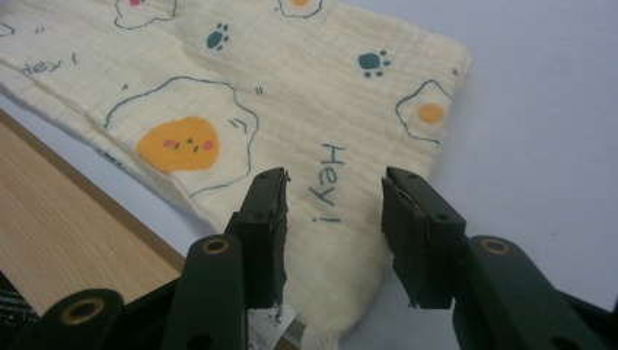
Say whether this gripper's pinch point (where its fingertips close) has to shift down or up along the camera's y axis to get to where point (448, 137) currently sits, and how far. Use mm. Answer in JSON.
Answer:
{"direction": "up", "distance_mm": 23}

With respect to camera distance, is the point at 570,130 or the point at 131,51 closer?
the point at 570,130

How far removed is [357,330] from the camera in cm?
9.7

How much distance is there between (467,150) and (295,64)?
9.4 centimetres

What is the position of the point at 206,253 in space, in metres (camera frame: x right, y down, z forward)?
(-0.021, 0.016, 0.066)

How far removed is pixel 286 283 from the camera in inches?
3.90

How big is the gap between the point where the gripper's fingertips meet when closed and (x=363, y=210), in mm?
13

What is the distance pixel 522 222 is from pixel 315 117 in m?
0.093

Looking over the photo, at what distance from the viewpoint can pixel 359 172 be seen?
0.123m

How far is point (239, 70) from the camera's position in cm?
16.9

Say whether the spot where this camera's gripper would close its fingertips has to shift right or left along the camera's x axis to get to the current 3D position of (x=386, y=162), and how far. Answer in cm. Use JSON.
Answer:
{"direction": "right", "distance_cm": 2.2}

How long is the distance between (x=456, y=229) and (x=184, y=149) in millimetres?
122

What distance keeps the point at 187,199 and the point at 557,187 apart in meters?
0.148

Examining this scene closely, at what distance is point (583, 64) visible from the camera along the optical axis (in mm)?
158

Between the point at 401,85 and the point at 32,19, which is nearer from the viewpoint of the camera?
the point at 401,85

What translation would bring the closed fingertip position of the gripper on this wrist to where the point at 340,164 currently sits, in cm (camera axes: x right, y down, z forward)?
(0.4, -1.1, 1.5)

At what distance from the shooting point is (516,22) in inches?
7.07

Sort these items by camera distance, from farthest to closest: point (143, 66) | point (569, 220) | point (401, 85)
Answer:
point (143, 66), point (401, 85), point (569, 220)

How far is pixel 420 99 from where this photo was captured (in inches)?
5.76

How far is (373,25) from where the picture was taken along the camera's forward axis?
0.168 meters

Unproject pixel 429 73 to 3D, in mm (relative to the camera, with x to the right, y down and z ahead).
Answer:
(58, -48, 151)

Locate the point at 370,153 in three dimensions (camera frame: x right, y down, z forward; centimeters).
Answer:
(2.5, -0.8, 12.9)

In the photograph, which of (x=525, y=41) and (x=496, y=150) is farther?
(x=525, y=41)

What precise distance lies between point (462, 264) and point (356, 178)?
58mm

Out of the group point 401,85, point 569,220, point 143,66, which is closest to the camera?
point 569,220

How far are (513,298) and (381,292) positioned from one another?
52mm

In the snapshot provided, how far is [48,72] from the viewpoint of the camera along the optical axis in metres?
0.181
